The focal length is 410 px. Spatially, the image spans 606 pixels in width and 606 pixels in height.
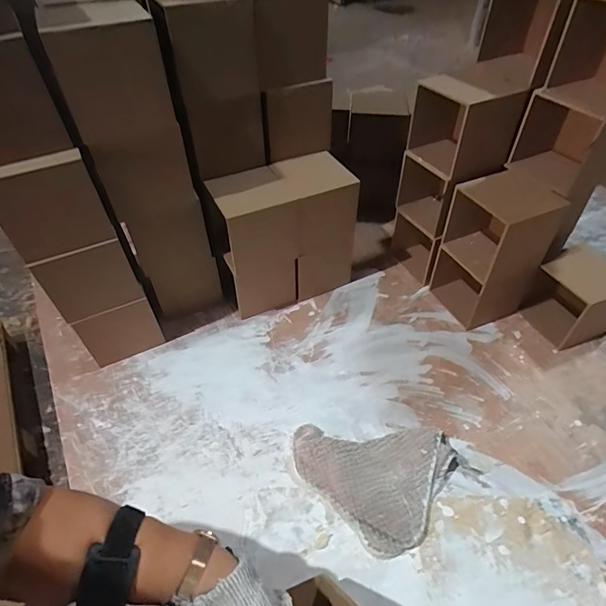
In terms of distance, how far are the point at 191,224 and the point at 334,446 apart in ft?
1.219

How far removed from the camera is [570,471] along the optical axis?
53.4 centimetres

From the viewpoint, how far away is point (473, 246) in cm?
69.3

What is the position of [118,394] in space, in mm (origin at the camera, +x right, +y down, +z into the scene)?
(-284, 141, 627)

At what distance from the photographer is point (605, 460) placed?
0.543 m

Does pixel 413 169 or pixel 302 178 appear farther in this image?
pixel 413 169

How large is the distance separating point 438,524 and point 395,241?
497 mm

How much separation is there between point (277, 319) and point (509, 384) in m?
0.388

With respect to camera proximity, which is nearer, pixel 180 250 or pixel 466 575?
pixel 466 575

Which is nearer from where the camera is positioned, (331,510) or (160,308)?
(331,510)

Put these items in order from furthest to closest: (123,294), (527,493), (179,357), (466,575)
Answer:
(179,357)
(123,294)
(527,493)
(466,575)

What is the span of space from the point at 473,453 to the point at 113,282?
54.7 cm

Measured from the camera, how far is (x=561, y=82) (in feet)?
1.857

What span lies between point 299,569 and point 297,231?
0.444 m

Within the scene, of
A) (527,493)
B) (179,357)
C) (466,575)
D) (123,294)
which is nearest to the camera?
(466,575)

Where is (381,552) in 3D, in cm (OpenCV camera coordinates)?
(8.9, 28.4, 46.4)

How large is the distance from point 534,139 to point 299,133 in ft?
1.190

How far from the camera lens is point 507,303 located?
692mm

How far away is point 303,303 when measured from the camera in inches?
29.60

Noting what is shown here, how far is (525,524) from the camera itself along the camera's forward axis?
0.486 meters

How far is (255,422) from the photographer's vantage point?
23.08 inches

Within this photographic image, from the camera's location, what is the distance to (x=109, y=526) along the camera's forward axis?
31.8cm

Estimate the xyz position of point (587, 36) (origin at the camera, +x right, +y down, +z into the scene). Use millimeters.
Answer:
(368, -346, 528)
